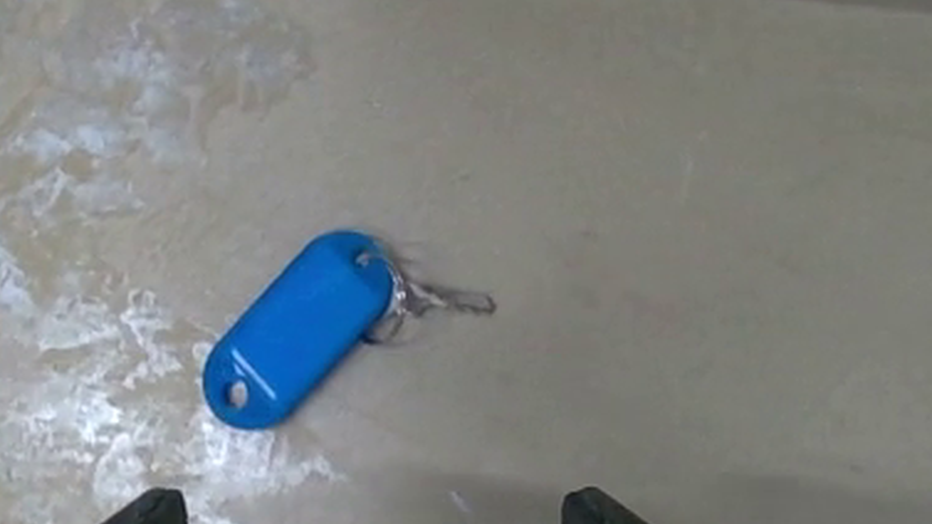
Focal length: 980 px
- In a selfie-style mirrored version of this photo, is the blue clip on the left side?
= no
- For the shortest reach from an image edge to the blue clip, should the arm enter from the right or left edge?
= left
